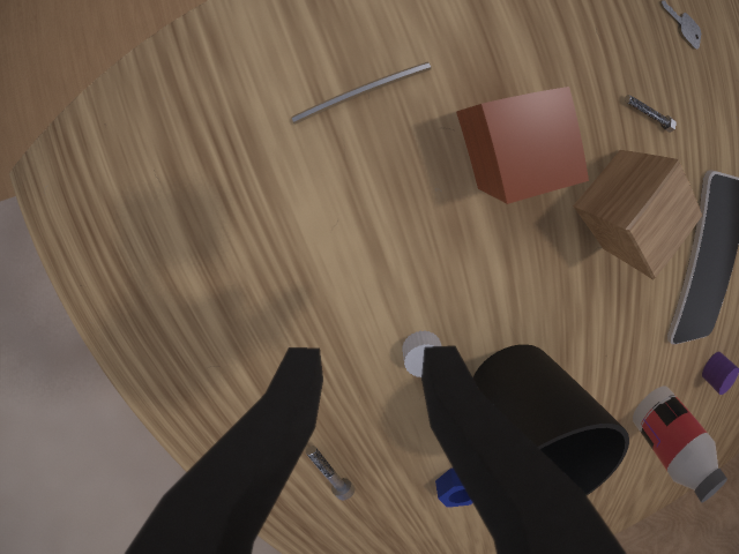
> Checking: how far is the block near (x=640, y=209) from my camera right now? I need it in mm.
124 millimetres.
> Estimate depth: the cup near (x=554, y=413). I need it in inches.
Estimated at 5.5 inches.
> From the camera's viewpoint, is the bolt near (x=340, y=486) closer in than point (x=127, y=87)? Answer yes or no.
no
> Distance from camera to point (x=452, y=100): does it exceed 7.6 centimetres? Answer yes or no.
yes
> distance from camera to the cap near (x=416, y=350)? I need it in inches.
It's about 7.7 inches away.
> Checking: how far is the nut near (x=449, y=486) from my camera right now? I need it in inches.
About 9.8 inches.
